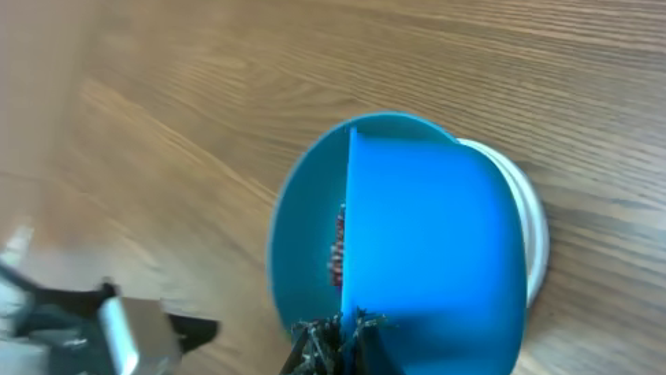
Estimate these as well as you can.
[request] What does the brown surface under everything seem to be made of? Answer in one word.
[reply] Wood
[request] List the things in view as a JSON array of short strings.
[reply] ["teal bowl", "bright blue curved object", "white round object", "brown tabletop", "dark gripper tips", "blurry black and silver object"]
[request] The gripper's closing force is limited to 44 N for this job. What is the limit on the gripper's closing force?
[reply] The closing force is limited to 44 N.
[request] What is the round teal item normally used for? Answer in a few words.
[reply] Holding food or small items
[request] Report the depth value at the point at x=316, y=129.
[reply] 454 millimeters
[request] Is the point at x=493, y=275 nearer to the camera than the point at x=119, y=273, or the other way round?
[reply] The point at x=493, y=275
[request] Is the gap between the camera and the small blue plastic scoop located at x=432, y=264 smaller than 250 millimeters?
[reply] Yes
